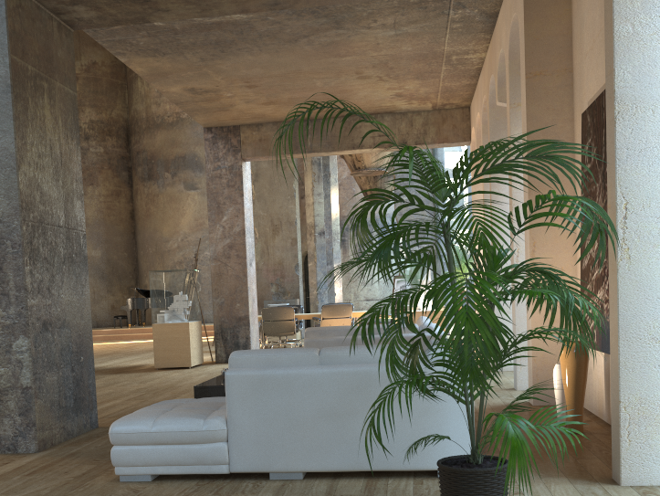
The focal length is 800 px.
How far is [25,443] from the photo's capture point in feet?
17.9

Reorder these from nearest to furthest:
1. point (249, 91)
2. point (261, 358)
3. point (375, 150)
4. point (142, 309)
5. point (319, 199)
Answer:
1. point (261, 358)
2. point (249, 91)
3. point (375, 150)
4. point (319, 199)
5. point (142, 309)

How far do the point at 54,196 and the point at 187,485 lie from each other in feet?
9.24

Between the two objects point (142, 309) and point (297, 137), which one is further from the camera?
point (142, 309)

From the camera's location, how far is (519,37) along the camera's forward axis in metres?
7.28

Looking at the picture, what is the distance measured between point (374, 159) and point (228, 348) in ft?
20.2

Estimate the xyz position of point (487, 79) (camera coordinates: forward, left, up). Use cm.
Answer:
(1023, -190, 202)

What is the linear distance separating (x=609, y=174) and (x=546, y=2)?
333 cm

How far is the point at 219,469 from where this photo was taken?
436 centimetres

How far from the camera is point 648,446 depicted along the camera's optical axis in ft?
12.9

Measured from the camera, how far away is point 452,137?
1296 cm

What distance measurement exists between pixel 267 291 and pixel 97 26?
45.1 feet

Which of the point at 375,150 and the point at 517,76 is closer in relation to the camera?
the point at 517,76

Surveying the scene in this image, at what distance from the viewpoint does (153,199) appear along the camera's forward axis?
2760 centimetres

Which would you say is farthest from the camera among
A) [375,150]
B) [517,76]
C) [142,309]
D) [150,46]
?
[142,309]

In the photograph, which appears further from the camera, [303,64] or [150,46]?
[303,64]

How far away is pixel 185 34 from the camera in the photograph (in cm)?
883

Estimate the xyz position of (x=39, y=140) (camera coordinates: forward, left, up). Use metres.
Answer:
(5.95, 2.13, 0.78)

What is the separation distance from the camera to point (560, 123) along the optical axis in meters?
6.94

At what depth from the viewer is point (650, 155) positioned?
401 centimetres

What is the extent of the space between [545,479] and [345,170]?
22.9 m

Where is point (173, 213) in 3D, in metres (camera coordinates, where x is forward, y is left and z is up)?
(27.22, 5.26, 1.15)

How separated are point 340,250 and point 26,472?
21971 mm
